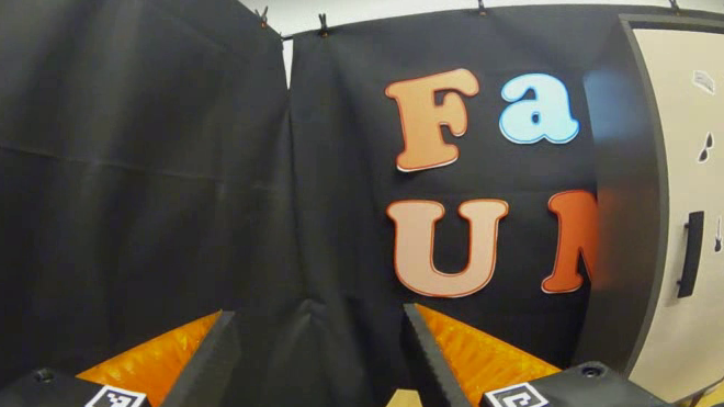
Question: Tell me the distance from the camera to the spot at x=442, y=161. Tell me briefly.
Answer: 38.8 inches, roughly.

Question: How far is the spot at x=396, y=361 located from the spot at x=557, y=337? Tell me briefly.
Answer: They're about 19.4 inches apart.

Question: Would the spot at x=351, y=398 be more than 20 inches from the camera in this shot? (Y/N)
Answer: Y

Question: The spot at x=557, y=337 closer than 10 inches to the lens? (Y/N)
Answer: N

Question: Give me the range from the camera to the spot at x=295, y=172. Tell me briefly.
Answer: Around 42.9 inches.

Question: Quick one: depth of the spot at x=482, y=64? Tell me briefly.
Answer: That's 37.8 inches.

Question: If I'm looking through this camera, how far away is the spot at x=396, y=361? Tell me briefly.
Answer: It's roughly 39.8 inches from the lens.

